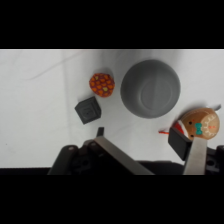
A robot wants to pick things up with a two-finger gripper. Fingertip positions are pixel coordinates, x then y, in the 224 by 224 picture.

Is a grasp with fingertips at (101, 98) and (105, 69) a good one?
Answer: Yes

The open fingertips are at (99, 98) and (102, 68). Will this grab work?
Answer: Yes

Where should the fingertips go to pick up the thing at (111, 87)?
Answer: [[87, 77], [116, 90]]

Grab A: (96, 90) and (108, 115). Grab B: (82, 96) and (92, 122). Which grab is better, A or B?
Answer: B

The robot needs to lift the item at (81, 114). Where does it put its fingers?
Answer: [[83, 95], [94, 122]]

